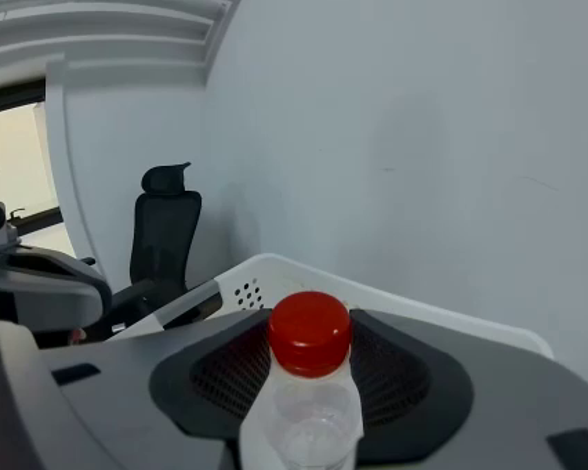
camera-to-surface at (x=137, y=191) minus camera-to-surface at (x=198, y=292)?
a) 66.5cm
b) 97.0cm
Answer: b)
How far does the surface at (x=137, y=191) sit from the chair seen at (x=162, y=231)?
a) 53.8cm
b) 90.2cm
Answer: a)
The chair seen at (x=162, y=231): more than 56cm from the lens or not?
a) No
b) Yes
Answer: b)
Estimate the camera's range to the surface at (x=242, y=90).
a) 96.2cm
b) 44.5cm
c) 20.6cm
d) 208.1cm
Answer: a)
